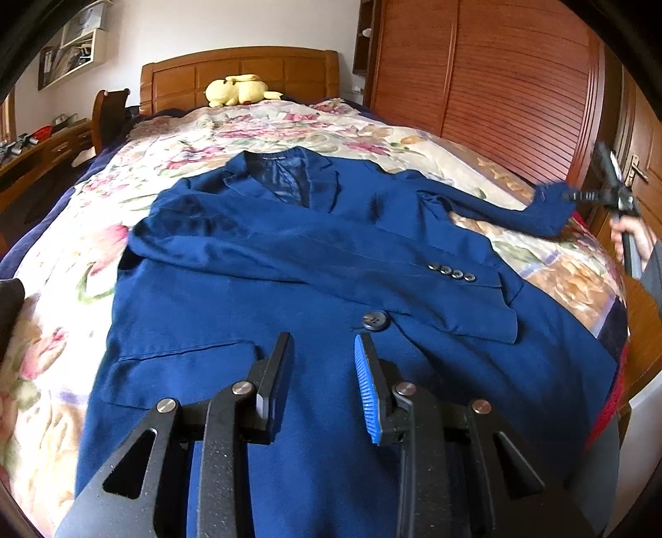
**Find the depth of pixel (339, 103). I need it in mm. Format: JSON**
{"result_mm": 1323}

**Could you figure out which of pixel (288, 252) and pixel (400, 306) is farther away? Format: JSON**
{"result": "pixel (288, 252)"}

**Tell me whether pixel (179, 233) is closer to the camera than pixel (132, 201). Format: JSON**
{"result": true}

**Depth of pixel (376, 455) from the viewer (mm)? Format: JSON**
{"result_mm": 104}

